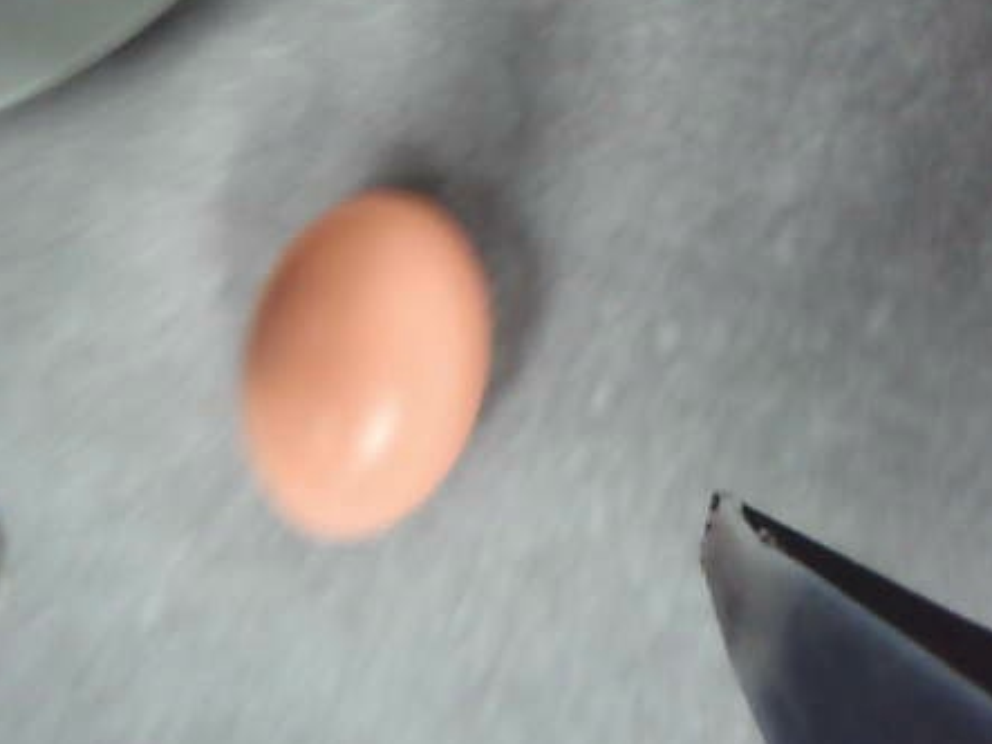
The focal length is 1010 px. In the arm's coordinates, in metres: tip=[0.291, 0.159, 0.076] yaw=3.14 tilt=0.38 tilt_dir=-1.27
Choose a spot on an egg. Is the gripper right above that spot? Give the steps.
Egg: pixel (368, 343)
Going straight down, the gripper lands at: (380, 477)
Gap right in the picture ≈ -0.002 m
Gap up in the picture ≈ 0.022 m
Picture right, in the arm's axes = (cos(yaw), sin(yaw)) = (cos(3.14), sin(3.14)) = (-1.000, 0.002)
Picture up, in the arm's axes = (-sin(yaw), cos(yaw)) = (-0.002, -1.000)
Move = gap right × picture right + gap up × picture up = -0.002 × (-1.000, 0.002) + 0.022 × (-0.002, -1.000) = (0.002, -0.022) m
Goal = tip + move = (0.291, 0.159) + (0.002, -0.022) = (0.293, 0.137) m
Length of the move = √(0.002² + (-0.022)²) = 0.022 m
Lined up (within 0.02 m)? 0.022 ≥ 0.02, so no
